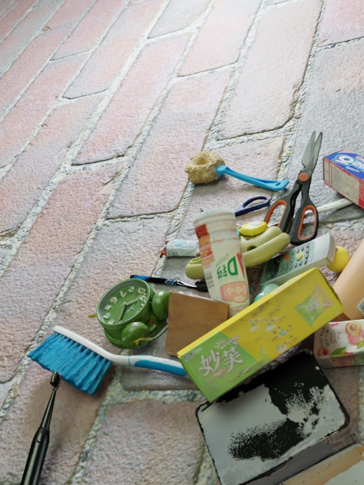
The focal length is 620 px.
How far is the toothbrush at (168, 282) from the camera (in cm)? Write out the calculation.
Opposite edges: (130, 277), (206, 284)
Physical span parallel to the image plane ≈ 13.5 cm
Span in pixels = √((206 - 130)² + (284 - 277)²) = 76 px
Depth = focal length × physical span / span in pixels = 620 × 13.5 / 76 = 110.1 cm
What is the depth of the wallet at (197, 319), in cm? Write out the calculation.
Opposite edges: (175, 291), (175, 355)
Physical span parallel to the image plane ≈ 9.8 cm
Span in pixels = 355 - 291 = 64 px
Depth = focal length × physical span / span in pixels = 620 × 9.8 / 64 = 94.9 cm
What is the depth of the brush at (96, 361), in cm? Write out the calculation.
Opposite edges: (49, 335), (186, 376)
Physical span parallel to the image plane ≈ 22.5 cm
Span in pixels = √((186 - 49)² + (376 - 335)²) = 143 px
Depth = focal length × physical span / span in pixels = 620 × 22.5 / 143 = 97.6 cm
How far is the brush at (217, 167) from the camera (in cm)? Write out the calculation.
Opposite edges: (186, 172), (288, 180)
Physical span parallel to the image plane ≈ 20.4 cm
Span in pixels = √((288 - 186)² + (180 - 172)²) = 102 px
Depth = focal length × physical span / span in pixels = 620 × 20.4 / 102 = 124.0 cm
